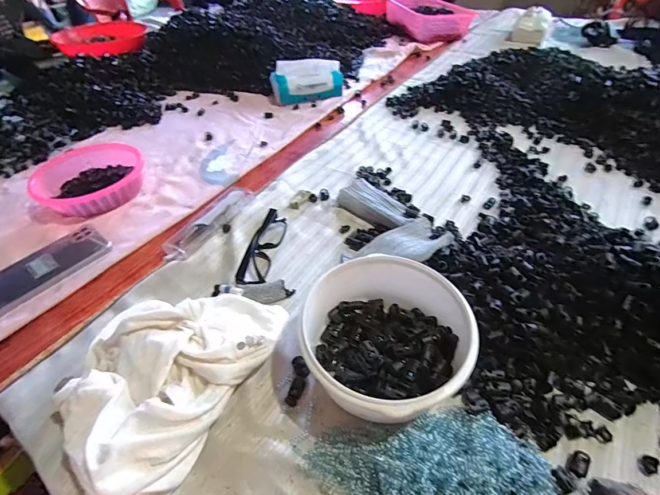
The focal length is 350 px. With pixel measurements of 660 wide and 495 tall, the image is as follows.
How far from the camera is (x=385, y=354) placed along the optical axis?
352mm

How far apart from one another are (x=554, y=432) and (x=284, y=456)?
0.246 m

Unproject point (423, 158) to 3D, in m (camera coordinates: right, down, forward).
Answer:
(0.174, -0.166, 0.659)

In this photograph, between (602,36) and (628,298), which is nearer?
(628,298)

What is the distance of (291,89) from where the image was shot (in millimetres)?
827

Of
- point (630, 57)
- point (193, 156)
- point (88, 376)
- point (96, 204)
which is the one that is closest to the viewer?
point (88, 376)

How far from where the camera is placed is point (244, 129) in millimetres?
777

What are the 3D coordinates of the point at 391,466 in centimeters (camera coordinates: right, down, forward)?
(5.2, 18.4, 29.6)

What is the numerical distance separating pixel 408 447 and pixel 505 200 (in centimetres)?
40.4

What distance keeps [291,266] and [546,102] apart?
0.636m

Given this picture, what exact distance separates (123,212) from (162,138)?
0.886 feet

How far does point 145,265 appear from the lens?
0.499 m

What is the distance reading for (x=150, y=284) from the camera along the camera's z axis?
18.53 inches

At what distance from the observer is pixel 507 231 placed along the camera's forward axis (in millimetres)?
485

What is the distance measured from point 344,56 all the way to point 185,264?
0.819m

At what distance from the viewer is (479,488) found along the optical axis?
28.3 cm

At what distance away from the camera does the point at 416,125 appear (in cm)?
74.1

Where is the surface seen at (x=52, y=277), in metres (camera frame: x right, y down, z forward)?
(-0.378, 0.041, 0.481)

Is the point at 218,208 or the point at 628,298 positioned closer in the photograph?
the point at 628,298

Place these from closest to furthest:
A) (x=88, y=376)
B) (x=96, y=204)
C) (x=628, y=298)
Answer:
(x=88, y=376), (x=628, y=298), (x=96, y=204)

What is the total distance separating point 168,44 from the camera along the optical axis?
3.386 feet

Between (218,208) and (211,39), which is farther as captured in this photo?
(211,39)

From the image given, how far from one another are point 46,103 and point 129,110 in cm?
22.2
